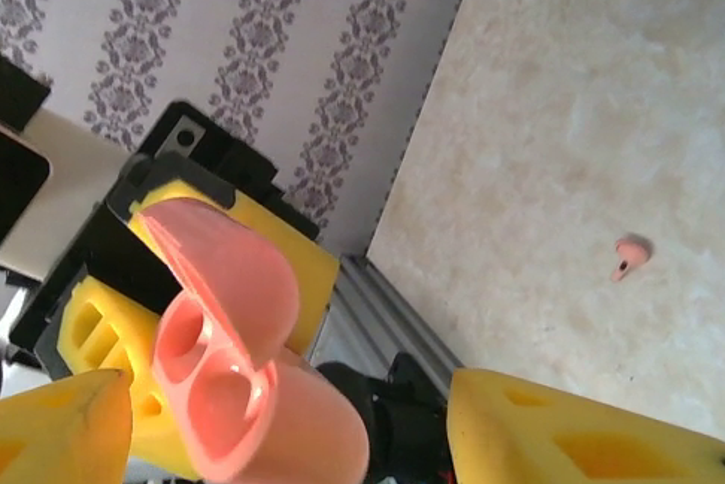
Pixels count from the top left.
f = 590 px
At what distance from the camera does the tiny salmon-red plastic earbud appear, in millimeters? No need to be exact. Format: JSON
=> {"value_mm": 383}
Identify whether the tiny salmon-red plastic earbud is left or right of the gripper in the image. Format: JSON
=> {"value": "right"}
